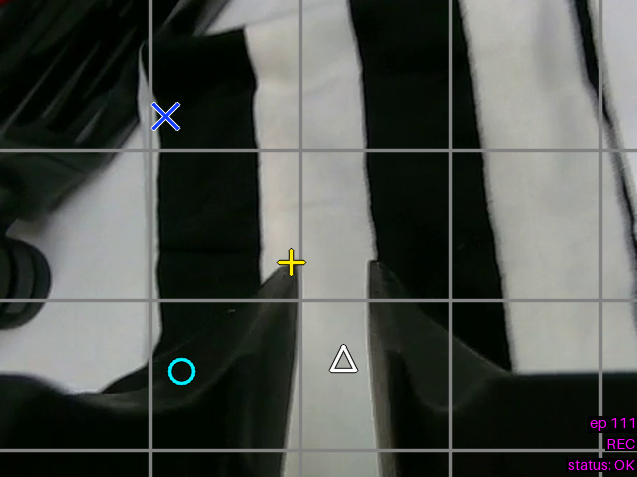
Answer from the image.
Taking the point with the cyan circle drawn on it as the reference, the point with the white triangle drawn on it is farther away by eighteen centimetres.
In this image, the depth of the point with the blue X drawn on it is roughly thirty-two centimetres.
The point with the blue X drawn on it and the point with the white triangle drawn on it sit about seventeen centimetres from each other.
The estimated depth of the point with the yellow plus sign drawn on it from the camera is twenty-eight centimetres.
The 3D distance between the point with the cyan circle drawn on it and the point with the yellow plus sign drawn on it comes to twenty centimetres.
